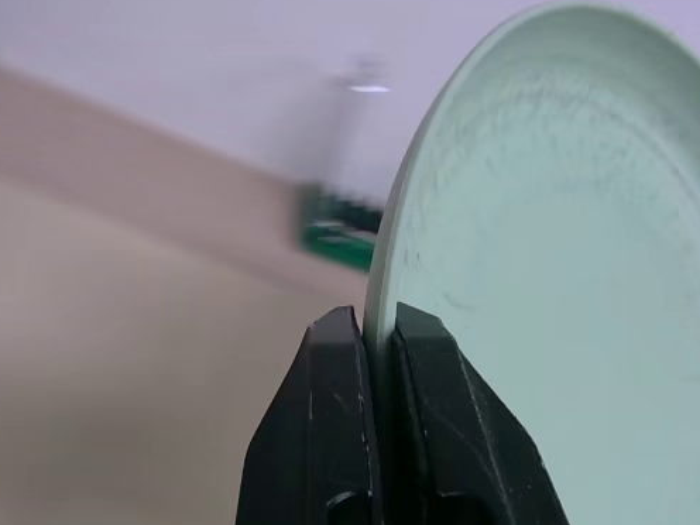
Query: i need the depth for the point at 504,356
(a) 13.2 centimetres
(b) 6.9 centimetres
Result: (a)
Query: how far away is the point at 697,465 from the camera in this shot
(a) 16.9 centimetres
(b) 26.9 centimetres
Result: (a)
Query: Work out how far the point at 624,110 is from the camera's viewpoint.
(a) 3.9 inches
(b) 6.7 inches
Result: (b)
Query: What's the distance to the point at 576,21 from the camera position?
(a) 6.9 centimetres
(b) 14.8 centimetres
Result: (b)
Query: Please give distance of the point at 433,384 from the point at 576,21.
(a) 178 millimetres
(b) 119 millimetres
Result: (b)
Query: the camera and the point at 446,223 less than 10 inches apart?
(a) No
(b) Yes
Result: (b)
